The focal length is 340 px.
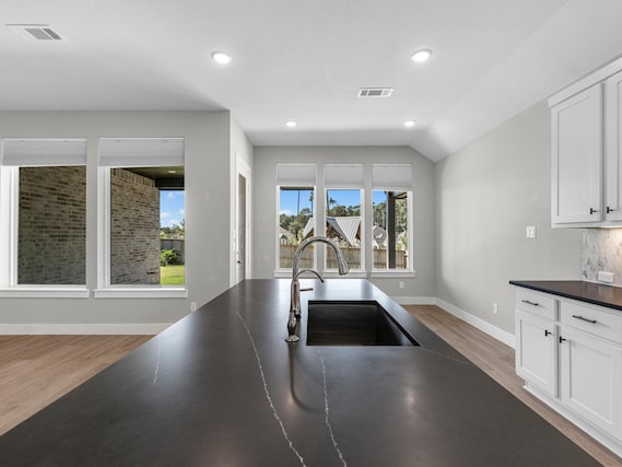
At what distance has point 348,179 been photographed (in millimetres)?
5721

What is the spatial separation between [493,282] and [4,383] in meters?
4.99

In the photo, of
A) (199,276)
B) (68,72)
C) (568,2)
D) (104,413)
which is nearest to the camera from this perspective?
(104,413)

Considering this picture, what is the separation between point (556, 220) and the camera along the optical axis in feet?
8.40

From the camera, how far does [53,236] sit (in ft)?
14.3

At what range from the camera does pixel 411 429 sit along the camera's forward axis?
2.02 feet

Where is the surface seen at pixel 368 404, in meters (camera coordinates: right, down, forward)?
(0.12, 0.36, 0.71)

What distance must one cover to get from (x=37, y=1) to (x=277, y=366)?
9.16 feet

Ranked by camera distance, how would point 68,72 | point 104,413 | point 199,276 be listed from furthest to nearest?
point 199,276 → point 68,72 → point 104,413

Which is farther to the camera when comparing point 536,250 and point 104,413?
point 536,250

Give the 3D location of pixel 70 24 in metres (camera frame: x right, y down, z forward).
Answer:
(-1.71, -1.49, 2.38)

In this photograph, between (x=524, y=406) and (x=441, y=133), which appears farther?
(x=441, y=133)

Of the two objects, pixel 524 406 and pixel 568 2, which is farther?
pixel 568 2

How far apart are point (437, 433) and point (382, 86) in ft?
11.1

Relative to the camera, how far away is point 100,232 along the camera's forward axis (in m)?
4.08

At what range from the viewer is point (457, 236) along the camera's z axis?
4974 mm

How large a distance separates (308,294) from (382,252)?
408 cm

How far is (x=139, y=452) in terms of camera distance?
0.54 meters

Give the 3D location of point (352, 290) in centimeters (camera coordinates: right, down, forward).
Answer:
(26, 35, 211)

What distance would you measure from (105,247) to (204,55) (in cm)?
269

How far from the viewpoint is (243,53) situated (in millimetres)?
2769

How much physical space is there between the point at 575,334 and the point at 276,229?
4290 mm

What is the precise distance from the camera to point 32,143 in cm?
408
